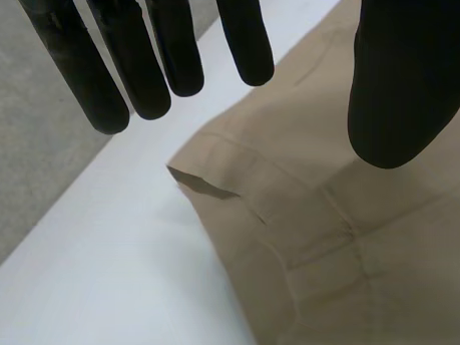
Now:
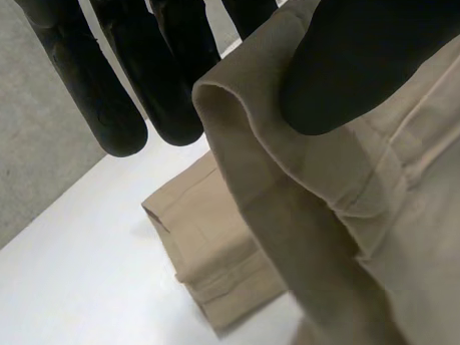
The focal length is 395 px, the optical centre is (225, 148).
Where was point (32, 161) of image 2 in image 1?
[16, 148]
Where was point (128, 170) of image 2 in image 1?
[158, 138]
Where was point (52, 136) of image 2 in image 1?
[40, 110]
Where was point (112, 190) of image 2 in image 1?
[139, 168]
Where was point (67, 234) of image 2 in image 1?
[79, 244]
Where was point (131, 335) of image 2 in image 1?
out of view
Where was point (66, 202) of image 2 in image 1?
[72, 199]
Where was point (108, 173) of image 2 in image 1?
[127, 149]
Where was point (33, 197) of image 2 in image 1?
[25, 198]
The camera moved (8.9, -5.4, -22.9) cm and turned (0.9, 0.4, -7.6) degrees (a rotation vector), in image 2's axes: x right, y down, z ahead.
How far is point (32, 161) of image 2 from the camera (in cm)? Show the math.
Match in image 1: (16, 148)
Lens distortion: small
Without the rotation = (16, 148) rotated by (-0.9, -0.4, 7.6) degrees = (14, 126)
Disparity in y = 126 − 161 = -35 px
Pixels from centre = 126 − 148 = -22 px
Depth = (focal length × move down − pixels from centre × move ahead) ÷ disparity = (395 × (-5.4) − (-22) × (-22.9)) ÷ (-35) = (-2133 − 503.8) ÷ (-35) = -2636.8 ÷ (-35) = 75.3 cm
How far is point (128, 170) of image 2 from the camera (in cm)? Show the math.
Match in image 1: (158, 138)
Lens distortion: small
Without the rotation = (158, 138) rotated by (-0.9, -0.4, 7.6) degrees = (157, 135)
Disparity in y = 135 − 170 = -35 px
Pixels from centre = 135 − 148 = -13 px
Depth = (focal length × move down − pixels from centre × move ahead) ÷ disparity = (395 × (-5.4) − (-13) × (-22.9)) ÷ (-35) = (-2133 − 297.7) ÷ (-35) = -2430.7 ÷ (-35) = 69.4 cm
